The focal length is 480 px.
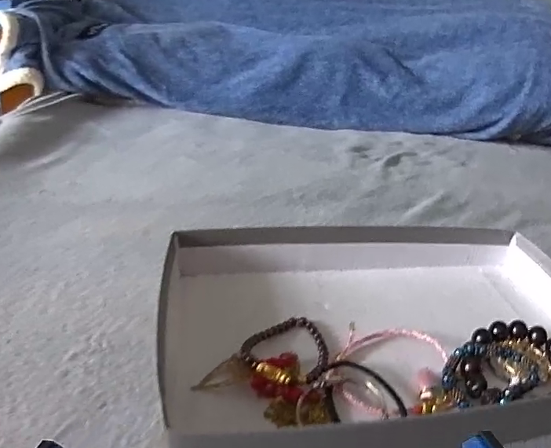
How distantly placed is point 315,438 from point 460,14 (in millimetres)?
1136

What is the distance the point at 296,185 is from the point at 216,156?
14.1cm

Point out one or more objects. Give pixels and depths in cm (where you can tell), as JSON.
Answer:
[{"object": "thin brown bead bracelet", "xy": [290, 330]}, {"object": "pink cord bracelet", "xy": [386, 336]}, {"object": "grey bed", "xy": [31, 300], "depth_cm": 31.5}]

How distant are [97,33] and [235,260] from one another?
836 mm

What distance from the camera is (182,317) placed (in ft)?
1.01

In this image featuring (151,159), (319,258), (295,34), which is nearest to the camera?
(319,258)

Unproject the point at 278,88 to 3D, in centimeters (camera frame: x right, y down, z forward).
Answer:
(0.6, -27.6, 95.6)

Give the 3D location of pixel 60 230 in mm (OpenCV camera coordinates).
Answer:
(-200, 1, 422)

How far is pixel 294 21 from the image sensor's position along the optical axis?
1.09m

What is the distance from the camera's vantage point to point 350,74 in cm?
96.4

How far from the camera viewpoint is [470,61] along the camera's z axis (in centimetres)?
97.7

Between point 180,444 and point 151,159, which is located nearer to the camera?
point 180,444

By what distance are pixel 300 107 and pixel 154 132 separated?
32.1 centimetres

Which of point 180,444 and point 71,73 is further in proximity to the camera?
point 71,73

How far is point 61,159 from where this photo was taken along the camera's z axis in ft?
2.00

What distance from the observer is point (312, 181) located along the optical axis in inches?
22.39

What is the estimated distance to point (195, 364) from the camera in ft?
0.87

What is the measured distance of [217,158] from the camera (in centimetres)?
63.7
